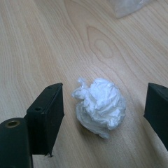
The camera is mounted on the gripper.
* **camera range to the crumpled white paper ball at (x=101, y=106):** 0.09 m
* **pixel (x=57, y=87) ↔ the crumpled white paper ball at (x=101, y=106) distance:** 0.03 m
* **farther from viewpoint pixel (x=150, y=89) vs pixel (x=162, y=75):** pixel (x=162, y=75)
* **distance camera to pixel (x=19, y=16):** 0.18 m
